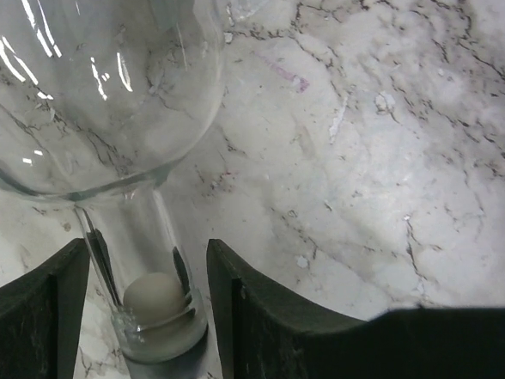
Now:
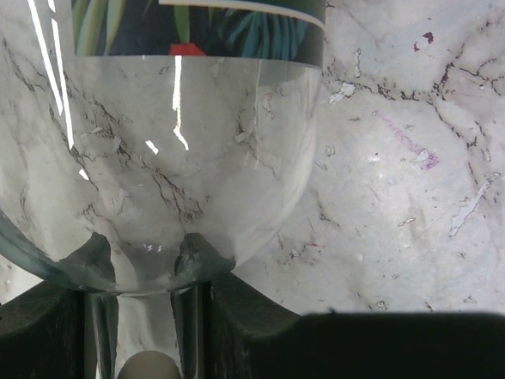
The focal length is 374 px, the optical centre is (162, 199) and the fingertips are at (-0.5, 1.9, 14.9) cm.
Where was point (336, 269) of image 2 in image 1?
[250, 191]
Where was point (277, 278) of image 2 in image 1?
[205, 209]
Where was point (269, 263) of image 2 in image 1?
[195, 197]
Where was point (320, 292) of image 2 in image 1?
[242, 214]
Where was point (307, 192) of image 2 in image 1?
[214, 129]
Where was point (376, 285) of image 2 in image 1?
[284, 198]
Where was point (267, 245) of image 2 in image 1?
[191, 181]
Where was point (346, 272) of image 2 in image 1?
[258, 191]
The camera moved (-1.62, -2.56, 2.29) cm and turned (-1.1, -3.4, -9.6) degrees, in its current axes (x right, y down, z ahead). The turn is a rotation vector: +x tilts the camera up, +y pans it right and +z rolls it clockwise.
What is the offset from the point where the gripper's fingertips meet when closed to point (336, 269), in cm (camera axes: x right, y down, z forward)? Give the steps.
In image 1: (250, 191)
Lens distortion: small
With the camera's turn undone = (250, 191) rotated by (1.1, 3.4, 9.6) degrees = (274, 201)
Parallax in y = 201 − 269 = -68 px
Pixels from centre = 201 − 199 = 2 px
Depth = (focal length × move down − pixels from centre × move ahead) / parallax = (374 × (-2.56) − 2 × 2.29) / (-68) = (-957.44 − 4.58) / (-68) = -962.02 / (-68) = 14.1 cm
Right of the camera = (x − centre x) × depth / focal length = (336 − 162) × 14.1 / 374 = 6.6 cm
Down from the camera = (y − centre y) × depth / focal length = (269 − 199) × 14.1 / 374 = 2.6 cm
Offset = (right, down, depth) − fingertips = (6.6, 2.6, 14.1) − (-0.5, 1.9, 14.9) = (7.1, 0.7, -0.8) cm
Between the fingers? no
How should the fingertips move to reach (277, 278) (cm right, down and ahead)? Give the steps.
In image 1: (205, 209)
Lens distortion: small
With the camera's turn undone = (205, 209) rotated by (1.1, 3.4, 9.6) degrees = (226, 211)
Parallax in y = 211 − 278 = -67 px
Pixels from centre = 211 − 199 = 12 px
Depth = (focal length × move down − pixels from centre × move ahead) / parallax = (374 × (-2.56) − 12 × 2.29) / (-67) = (-957.44 − 27.48) / (-67) = -984.92 / (-67) = 14.7 cm
Right of the camera = (x − centre x) × depth / focal length = (277 − 162) × 14.7 / 374 = 4.5 cm
Down from the camera = (y − centre y) × depth / focal length = (278 − 199) × 14.7 / 374 = 3.1 cm
Offset = (right, down, depth) − fingertips = (4.5, 3.1, 14.7) − (-0.5, 1.9, 14.9) = (5.0, 1.2, -0.2) cm
Between the fingers? no
